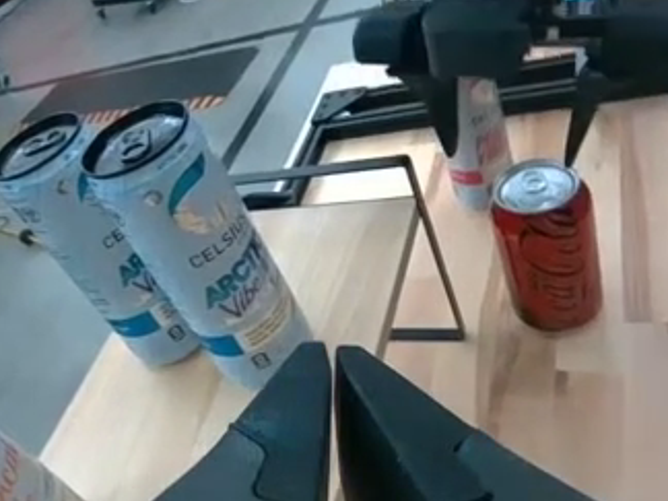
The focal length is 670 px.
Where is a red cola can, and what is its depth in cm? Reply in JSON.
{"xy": [541, 209], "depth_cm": 42.2}
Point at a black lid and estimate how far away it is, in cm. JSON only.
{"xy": [132, 143], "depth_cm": 29.5}
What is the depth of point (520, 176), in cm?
45.2
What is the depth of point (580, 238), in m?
0.438
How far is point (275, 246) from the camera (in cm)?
45.9
